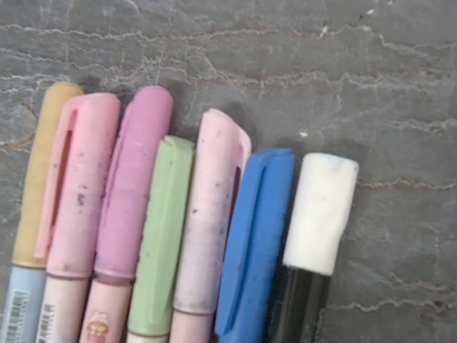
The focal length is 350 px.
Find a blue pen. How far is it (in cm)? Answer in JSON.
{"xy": [248, 265], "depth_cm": 9.9}
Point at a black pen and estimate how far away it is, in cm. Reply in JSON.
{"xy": [328, 177], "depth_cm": 9.8}
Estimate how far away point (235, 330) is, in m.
0.099
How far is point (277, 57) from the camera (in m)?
0.121
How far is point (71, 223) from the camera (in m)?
0.113
